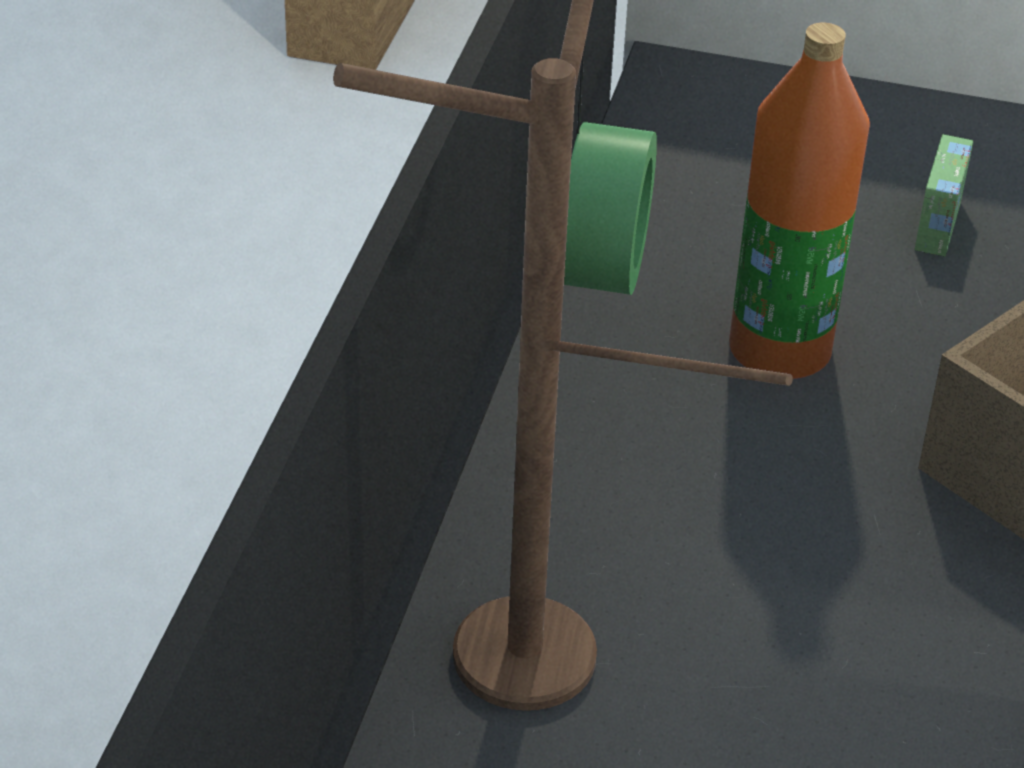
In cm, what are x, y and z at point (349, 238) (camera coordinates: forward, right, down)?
(346.1, -25.7, -23.0)

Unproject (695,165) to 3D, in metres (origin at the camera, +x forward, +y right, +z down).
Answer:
(2.064, 0.173, -0.206)

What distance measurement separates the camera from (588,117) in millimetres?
2177

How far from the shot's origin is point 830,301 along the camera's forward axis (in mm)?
1795

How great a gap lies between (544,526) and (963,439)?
0.395 m

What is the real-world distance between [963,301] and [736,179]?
0.838ft

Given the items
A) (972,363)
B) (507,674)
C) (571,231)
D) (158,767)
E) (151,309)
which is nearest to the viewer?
(158,767)

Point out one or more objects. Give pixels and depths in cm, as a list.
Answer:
- bottle [799,212]: 172.2 cm

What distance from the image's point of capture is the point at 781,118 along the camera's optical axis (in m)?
1.689

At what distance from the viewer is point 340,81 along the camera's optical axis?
1208mm

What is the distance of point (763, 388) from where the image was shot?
1.826 metres

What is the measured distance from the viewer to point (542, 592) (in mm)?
1536

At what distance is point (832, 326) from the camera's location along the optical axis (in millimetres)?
1823

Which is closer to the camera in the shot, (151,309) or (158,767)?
(158,767)

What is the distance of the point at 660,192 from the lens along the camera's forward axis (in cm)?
203.0

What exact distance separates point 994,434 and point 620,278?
0.391 metres

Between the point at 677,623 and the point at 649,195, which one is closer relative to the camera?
the point at 649,195

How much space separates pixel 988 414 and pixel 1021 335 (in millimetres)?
103
